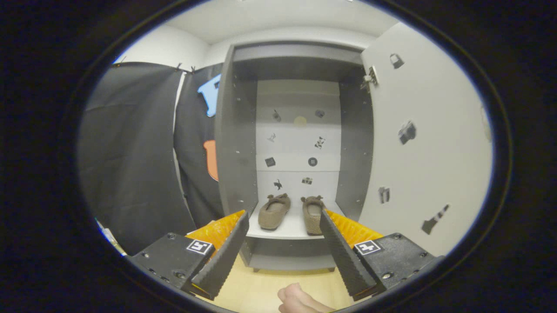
distance from camera to the spot at [262, 254]? Tell me briefly. -> Its depth is about 0.432m.
distance camera the spot at [234, 118]
Tell me briefly. -> It's roughly 0.353m from the lens.
what depth is the spot at [241, 256] at
Tell me briefly. -> Depth: 0.336m.
